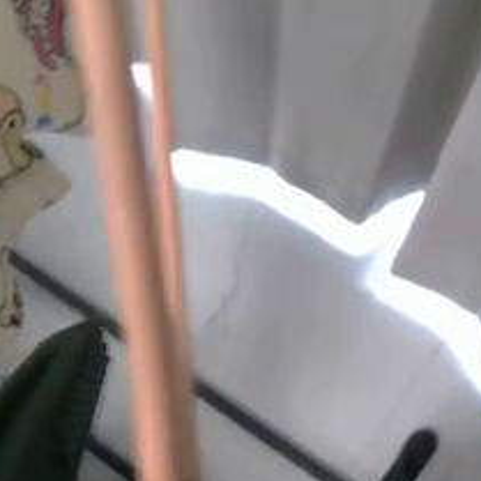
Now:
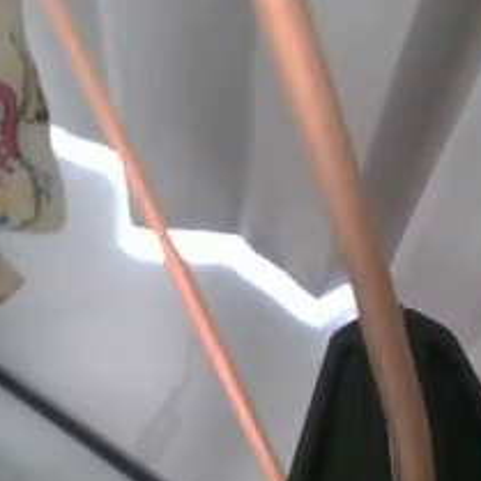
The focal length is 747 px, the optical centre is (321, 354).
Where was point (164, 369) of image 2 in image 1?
[213, 277]
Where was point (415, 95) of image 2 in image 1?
out of view
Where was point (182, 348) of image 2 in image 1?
[231, 256]
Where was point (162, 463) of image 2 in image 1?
[212, 371]
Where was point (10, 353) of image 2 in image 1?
[61, 262]
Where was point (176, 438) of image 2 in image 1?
[226, 346]
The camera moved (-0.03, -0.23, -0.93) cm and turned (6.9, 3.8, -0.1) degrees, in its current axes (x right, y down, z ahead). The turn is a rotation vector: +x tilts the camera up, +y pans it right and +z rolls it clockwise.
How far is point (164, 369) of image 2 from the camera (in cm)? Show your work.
Match in image 1: (213, 277)
Lens distortion: small
With the camera's turn undone = (213, 277) rotated by (-6.9, -3.8, 0.1) degrees = (163, 367)
Shift in y = 367 - 369 = -2 px, too small to triangulate
Estimated depth ≈ 104.7 cm
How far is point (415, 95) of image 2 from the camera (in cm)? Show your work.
Match in image 1: out of view, so can't triangulate
Estimated depth ≈ 59.2 cm
